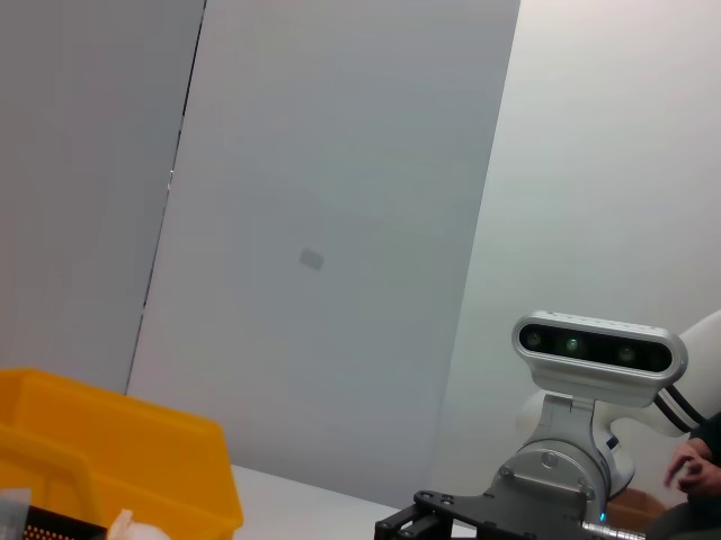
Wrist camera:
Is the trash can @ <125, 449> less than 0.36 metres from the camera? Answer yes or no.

no

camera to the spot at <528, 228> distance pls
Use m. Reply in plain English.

The spot at <528, 228> sits about 2.54 metres away.

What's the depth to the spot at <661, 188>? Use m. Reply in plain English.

Around 2.50 metres.

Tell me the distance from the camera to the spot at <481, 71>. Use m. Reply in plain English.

0.90 metres from the camera.

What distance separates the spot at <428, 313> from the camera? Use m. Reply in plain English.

The camera is 0.90 metres from the spot at <428, 313>.

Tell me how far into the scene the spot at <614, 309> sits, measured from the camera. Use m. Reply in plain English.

Close to 2.52 metres.

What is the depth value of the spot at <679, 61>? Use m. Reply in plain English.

Close to 2.48 metres.

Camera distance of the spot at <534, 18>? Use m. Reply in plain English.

Approximately 2.52 metres.

